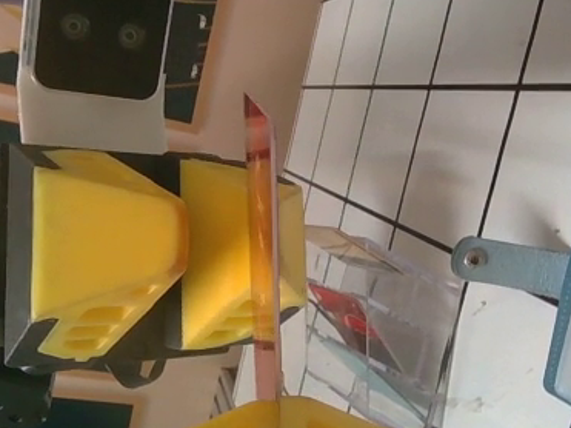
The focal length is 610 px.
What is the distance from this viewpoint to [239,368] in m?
0.760

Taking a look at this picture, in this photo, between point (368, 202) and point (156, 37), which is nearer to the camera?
point (156, 37)

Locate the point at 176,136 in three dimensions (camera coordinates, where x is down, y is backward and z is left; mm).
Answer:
(-98, -767, 139)

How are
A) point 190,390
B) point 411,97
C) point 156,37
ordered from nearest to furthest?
point 156,37, point 411,97, point 190,390

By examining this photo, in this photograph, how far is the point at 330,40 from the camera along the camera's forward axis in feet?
2.134

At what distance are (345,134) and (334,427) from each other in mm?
499

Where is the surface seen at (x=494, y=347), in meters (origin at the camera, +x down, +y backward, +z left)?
(0.069, -0.319, -0.109)

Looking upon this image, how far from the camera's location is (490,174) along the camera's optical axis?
0.348m

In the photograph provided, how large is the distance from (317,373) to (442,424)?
18.9 centimetres

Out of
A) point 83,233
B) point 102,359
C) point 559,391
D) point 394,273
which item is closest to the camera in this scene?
point 83,233

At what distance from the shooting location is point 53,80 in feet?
0.623

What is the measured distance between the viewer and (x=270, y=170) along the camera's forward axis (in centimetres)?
8.6

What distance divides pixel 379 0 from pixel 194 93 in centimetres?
30.0

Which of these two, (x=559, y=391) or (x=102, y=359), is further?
(x=559, y=391)

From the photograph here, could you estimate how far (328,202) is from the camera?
57.6cm

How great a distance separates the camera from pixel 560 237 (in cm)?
28.7

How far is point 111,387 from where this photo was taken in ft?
2.655

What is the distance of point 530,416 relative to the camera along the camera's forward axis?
28.7 centimetres

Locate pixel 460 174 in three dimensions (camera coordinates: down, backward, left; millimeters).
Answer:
(-24, -374, -107)

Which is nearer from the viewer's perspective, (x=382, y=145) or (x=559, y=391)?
(x=559, y=391)

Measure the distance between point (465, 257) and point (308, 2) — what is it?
548mm

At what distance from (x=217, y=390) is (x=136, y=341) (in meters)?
0.690

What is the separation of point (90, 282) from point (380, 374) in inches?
9.84
